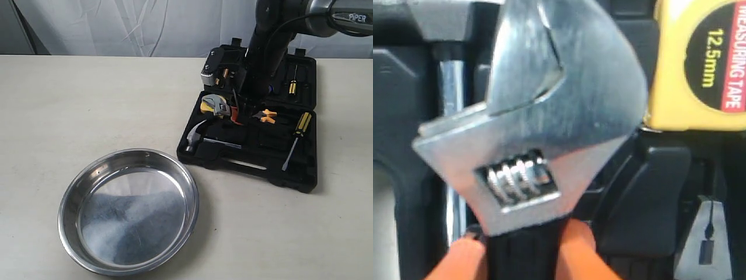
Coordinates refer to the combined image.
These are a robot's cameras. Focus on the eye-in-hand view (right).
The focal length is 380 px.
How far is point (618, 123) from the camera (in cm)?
8.9
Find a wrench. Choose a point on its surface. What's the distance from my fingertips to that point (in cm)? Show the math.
Where the fingertips would meet: pixel (521, 251), depth: about 12.0 cm
Wrench: pixel (532, 128), depth: about 8.8 cm
Ahead = object depth - fingertip depth = 8.8 - 12.0 = -3.2 cm
Right of the fingertips: about 0.3 cm
Down from the fingertips: about -3.7 cm
Total distance = sqrt(ahead^2 + right^2 + down^2) = sqrt((-3.2)^2 + 0.3^2 + (-3.7)^2) = 4.9 cm
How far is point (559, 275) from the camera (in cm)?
10.5
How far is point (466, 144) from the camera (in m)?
0.089
